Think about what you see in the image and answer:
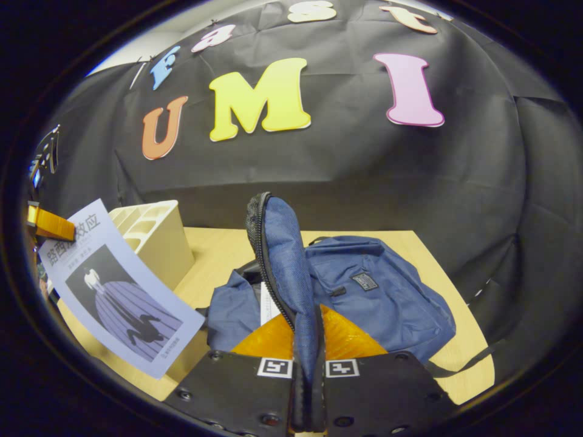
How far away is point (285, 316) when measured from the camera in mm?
112

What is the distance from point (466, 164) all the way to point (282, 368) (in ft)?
2.151

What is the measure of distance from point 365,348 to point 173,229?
0.465 m

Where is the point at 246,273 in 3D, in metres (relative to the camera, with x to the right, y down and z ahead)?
(-0.088, 0.119, 0.369)

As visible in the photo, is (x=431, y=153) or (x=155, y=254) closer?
(x=155, y=254)

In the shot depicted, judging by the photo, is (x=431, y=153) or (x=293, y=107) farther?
(x=293, y=107)

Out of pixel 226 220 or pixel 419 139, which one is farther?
pixel 226 220

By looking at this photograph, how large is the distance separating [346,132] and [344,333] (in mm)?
530

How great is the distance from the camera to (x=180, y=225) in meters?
0.442

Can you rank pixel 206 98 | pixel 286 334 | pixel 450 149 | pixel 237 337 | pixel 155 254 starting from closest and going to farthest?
pixel 286 334
pixel 237 337
pixel 155 254
pixel 450 149
pixel 206 98

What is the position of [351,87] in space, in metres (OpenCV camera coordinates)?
(0.153, -0.423, 0.428)

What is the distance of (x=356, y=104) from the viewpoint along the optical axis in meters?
0.441

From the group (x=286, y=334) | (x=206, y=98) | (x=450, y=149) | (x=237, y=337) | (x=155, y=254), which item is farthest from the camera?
(x=206, y=98)

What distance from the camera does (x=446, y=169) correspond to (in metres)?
0.426

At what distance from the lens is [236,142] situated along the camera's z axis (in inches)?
23.46

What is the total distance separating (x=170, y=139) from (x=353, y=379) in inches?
36.18

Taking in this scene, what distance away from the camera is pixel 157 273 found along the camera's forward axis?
0.327 metres

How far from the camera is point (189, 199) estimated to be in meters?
0.714

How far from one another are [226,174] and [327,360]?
26.05 inches

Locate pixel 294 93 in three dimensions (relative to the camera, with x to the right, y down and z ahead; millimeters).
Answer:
(1, -424, 488)

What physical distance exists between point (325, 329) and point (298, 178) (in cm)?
51.2

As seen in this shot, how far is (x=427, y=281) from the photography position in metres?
0.349

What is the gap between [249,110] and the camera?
54.6 centimetres
